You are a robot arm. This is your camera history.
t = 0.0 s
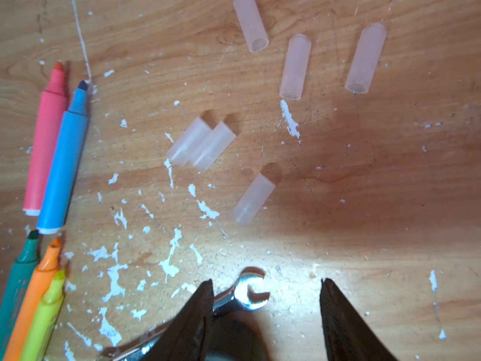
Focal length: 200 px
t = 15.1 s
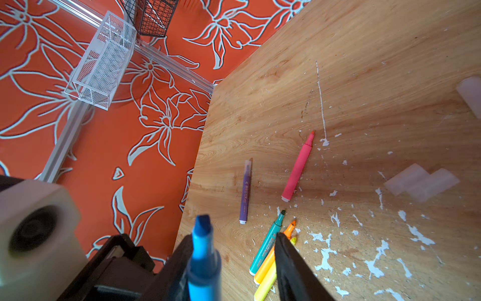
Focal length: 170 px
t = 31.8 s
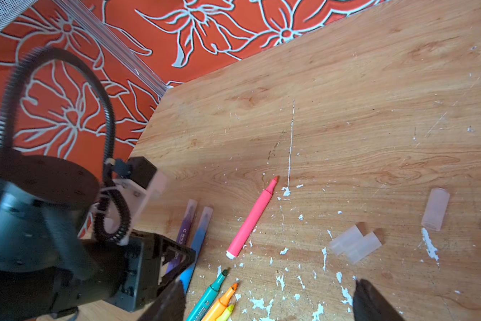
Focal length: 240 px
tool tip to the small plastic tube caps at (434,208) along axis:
122 millimeters
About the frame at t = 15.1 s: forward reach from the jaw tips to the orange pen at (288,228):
122 millimeters
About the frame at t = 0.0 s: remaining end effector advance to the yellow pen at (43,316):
42 millimeters
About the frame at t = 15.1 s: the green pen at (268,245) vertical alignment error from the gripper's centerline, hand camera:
186 millimeters down
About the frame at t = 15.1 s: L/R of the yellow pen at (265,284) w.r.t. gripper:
Right
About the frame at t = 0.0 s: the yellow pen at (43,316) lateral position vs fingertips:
186 millimeters left
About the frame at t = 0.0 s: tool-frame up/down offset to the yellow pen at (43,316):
88 millimeters down
